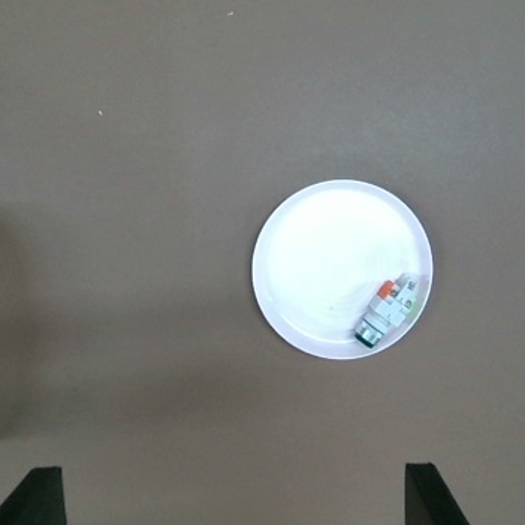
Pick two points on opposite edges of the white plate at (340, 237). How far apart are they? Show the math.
Real size ≈ 18.4 cm
Edge pixels: (342, 180), (342, 358)
Size in pixels = 358 − 180 = 178 px
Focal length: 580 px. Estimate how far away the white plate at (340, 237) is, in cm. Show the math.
Depth = focal length × real size ÷ size in pixels = 580 × 18.4 ÷ 178 = 60.0 cm
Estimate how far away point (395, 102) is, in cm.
59.4
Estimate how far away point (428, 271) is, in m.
0.60
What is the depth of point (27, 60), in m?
0.59
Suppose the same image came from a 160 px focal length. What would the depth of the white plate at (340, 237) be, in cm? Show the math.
Depth = focal length × real size ÷ size in pixels = 160 × 18.4 ÷ 178 = 16.5 cm
